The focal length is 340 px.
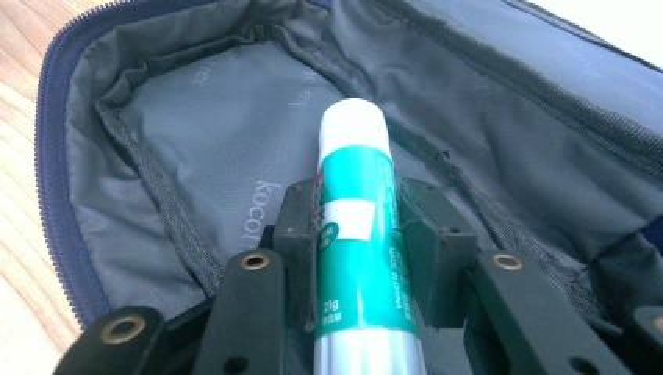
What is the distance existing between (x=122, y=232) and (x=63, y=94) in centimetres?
5.1

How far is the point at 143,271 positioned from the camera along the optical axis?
0.102 meters

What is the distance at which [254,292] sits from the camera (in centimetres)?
6.1

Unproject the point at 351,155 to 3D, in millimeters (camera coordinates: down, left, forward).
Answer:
(-10, -6, 101)

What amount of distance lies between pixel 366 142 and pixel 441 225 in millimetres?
41

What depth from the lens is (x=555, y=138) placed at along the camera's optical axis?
112 mm

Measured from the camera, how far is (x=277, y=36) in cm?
17.2

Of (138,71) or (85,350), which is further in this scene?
(138,71)

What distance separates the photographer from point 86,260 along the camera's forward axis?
90 millimetres

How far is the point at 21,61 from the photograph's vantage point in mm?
180

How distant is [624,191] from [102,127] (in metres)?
0.180

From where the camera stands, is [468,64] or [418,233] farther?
[468,64]

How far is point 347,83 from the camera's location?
157 millimetres

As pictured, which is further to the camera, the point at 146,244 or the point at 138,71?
the point at 138,71

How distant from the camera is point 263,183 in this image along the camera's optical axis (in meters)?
0.131

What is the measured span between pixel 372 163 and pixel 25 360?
127 millimetres

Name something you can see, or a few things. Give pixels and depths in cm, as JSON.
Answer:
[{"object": "open pencil case", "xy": [204, 147], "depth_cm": 13.7}]

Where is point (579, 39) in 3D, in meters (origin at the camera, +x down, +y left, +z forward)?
(-0.070, -0.117, 0.158)
